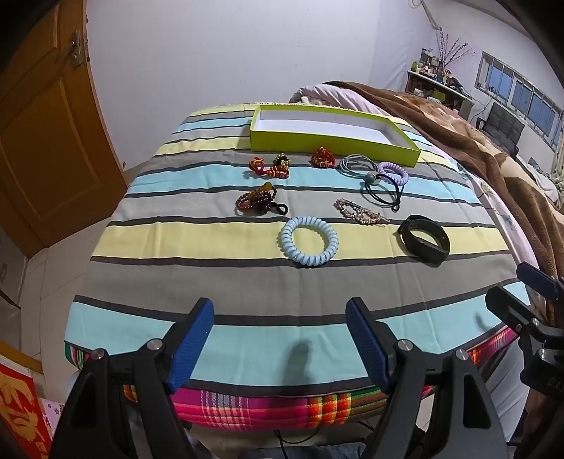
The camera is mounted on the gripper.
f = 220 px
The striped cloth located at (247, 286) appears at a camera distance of 165 mm.
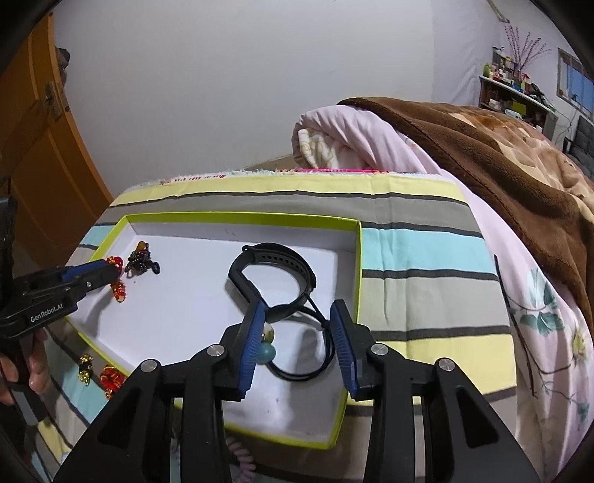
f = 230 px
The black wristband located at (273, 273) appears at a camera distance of 180 mm.
